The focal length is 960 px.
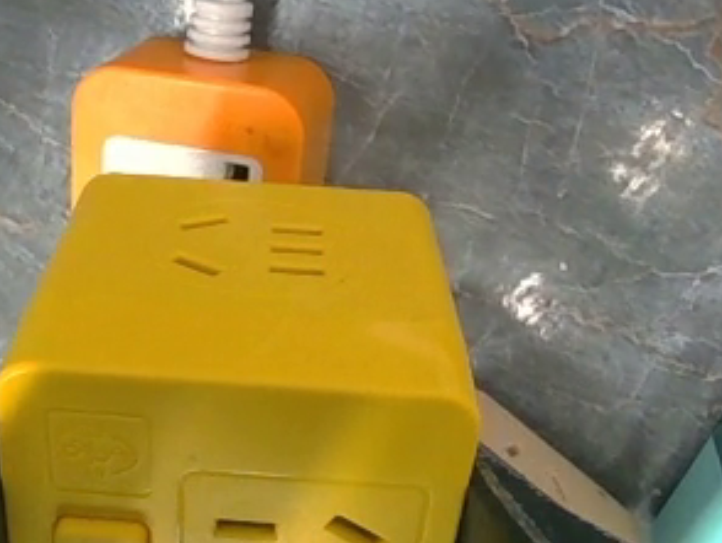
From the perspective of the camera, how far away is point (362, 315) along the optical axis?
0.414 ft

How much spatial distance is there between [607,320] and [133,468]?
0.456 feet

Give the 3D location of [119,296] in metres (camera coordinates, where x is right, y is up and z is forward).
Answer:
(-0.032, -0.003, 0.124)

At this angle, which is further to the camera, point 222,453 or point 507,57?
point 507,57

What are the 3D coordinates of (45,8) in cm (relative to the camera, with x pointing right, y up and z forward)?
(-7.3, 6.1, 21.7)

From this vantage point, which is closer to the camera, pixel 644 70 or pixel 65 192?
pixel 644 70

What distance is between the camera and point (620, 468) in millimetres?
240

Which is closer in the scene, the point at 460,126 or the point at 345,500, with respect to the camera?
the point at 345,500

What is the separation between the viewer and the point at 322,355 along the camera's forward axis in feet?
0.386

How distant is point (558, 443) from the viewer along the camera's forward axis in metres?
0.240

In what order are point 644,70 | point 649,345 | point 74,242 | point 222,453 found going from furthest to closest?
point 649,345 > point 644,70 > point 74,242 > point 222,453

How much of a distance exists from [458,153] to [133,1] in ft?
0.261

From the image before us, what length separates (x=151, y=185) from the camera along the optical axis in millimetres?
154

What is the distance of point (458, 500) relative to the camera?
119mm

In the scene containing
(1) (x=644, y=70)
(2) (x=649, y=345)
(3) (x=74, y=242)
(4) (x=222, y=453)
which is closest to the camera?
(4) (x=222, y=453)

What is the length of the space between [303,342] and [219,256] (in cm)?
2.4

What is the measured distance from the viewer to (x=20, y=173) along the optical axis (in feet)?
0.765

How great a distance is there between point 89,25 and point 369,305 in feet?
0.406

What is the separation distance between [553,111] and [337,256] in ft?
0.289

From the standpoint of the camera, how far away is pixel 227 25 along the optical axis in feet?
0.648

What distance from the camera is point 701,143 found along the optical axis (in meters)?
0.208

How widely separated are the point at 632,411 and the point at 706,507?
2.8 cm

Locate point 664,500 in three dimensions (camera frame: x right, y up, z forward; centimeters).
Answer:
(7.3, -5.6, 24.1)
